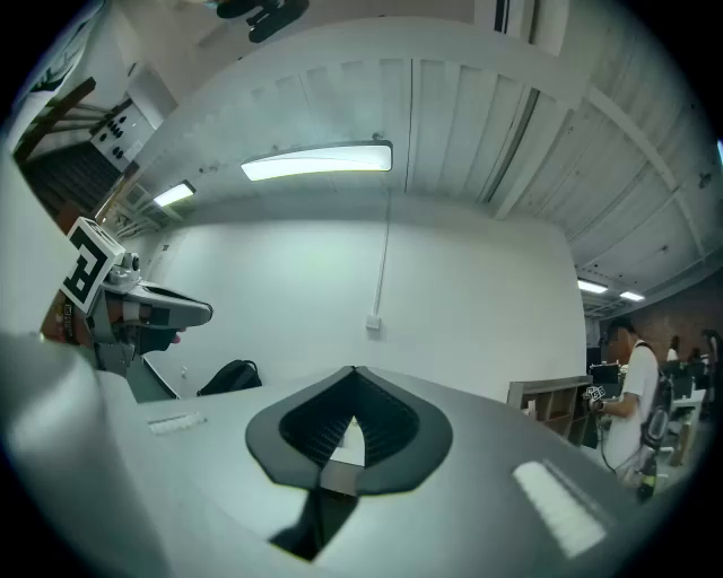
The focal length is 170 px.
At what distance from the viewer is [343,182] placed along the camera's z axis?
1511 millimetres

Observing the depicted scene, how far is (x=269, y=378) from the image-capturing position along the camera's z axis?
105.7 centimetres

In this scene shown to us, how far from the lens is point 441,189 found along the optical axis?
53.05 inches

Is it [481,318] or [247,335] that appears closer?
[481,318]

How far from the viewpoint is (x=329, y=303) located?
1.20m

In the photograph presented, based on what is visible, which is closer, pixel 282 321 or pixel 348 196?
pixel 282 321

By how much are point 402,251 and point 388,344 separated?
688 millimetres

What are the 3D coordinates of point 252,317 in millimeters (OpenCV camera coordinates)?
(-860, 271, 1240)

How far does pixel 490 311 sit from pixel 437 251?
1.909ft

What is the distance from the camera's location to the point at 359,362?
1029 millimetres

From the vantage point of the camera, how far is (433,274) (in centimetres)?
116.2

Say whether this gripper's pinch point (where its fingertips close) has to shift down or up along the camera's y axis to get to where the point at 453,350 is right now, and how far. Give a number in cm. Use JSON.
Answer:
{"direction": "down", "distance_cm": 37.0}

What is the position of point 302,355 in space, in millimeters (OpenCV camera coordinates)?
(-389, 486, 1093)

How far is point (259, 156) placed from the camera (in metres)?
1.00

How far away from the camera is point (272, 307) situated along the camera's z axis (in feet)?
4.09

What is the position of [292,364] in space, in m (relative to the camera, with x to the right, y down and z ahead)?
(-0.464, 0.554, 1.079)

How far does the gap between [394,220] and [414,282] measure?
22.36 inches

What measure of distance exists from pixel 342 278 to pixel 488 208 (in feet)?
4.90

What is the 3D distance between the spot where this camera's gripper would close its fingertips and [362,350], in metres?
1.02

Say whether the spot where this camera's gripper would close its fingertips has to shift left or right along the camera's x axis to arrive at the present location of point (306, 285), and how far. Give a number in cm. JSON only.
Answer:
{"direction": "left", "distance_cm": 39.2}

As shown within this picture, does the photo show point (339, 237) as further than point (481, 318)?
Yes

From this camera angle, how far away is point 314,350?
1.09m

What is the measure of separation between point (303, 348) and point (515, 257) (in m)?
1.80

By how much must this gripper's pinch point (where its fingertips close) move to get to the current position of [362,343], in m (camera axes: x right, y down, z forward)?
(0.027, 0.332, 0.964)

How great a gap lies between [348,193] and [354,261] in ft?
2.53
